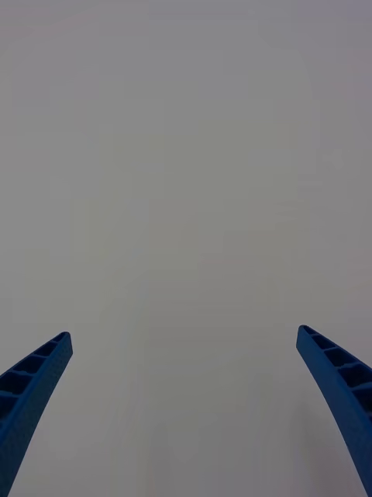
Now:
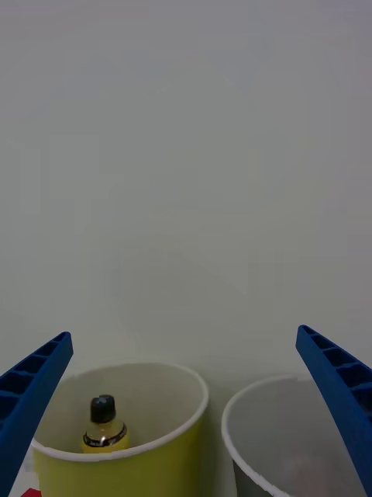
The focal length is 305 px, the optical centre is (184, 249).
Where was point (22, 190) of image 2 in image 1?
out of view
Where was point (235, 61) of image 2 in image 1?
out of view
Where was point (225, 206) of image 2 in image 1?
out of view
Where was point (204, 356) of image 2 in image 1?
out of view
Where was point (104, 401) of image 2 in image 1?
out of view
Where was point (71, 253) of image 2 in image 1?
[68, 310]
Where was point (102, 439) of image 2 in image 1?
out of view
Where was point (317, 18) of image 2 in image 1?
out of view
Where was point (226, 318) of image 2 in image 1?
out of view
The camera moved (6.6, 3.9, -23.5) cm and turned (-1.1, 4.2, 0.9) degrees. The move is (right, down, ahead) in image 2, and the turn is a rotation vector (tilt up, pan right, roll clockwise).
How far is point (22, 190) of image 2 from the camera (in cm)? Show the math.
Match in image 1: out of view, so can't triangulate
Estimated depth ≈ 47.6 cm
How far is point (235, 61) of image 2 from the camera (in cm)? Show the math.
Match in image 1: out of view, so can't triangulate
Estimated depth ≈ 36.4 cm
